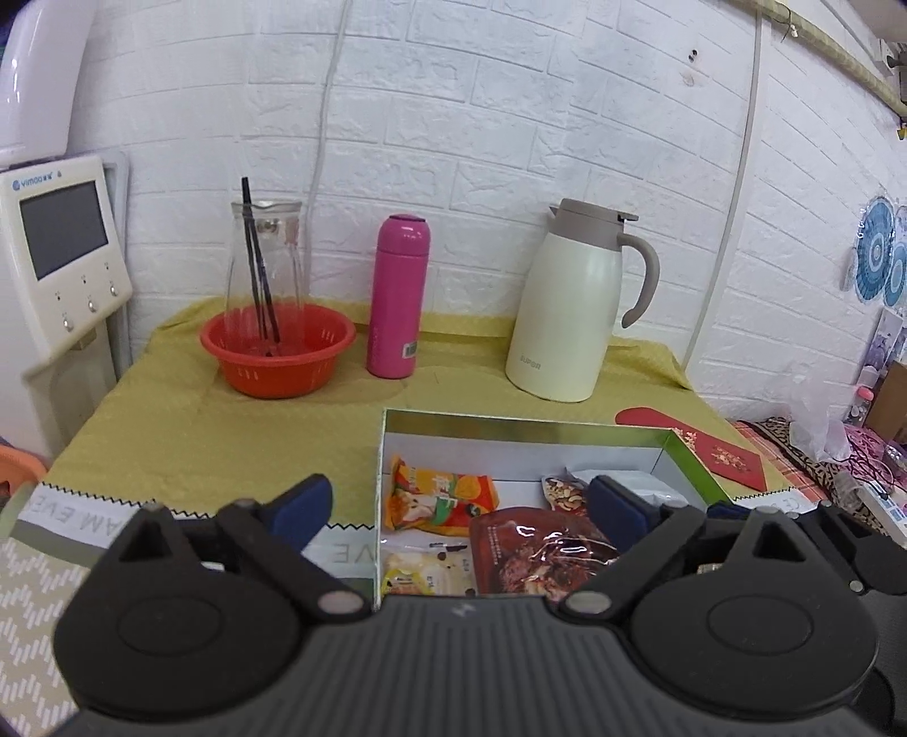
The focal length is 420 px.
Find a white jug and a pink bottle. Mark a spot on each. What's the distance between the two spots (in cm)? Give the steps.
White jug: pixel (571, 292), depth ≈ 49.4 cm
Pink bottle: pixel (401, 262), depth ≈ 46.1 cm
Offset across the image ≈ 20.2 cm
Depth offset = 49.4 - 46.1 = 3.3 cm
Straight-line distance = sqrt(offset across the image^2 + depth offset^2) = sqrt(20.2^2 + 3.3^2) = 20.5 cm
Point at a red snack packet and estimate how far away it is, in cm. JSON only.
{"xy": [524, 549], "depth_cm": 23.2}
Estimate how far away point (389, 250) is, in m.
0.455
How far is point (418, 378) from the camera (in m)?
0.537
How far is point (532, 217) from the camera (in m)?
0.552
